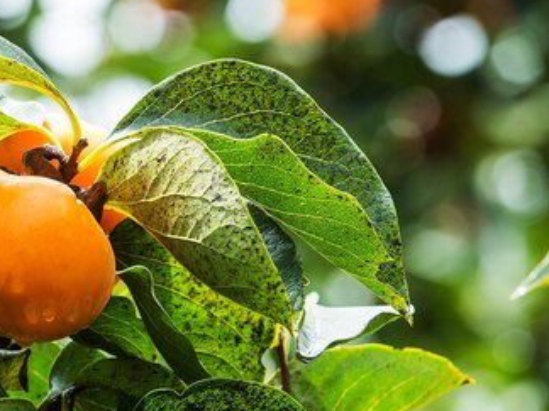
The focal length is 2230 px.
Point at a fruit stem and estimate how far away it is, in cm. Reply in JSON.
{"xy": [49, 156], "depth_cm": 79.5}
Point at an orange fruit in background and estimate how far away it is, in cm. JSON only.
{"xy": [14, 254], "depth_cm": 73.5}
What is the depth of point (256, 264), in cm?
73.5
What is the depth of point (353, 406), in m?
0.893
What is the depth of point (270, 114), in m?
0.775
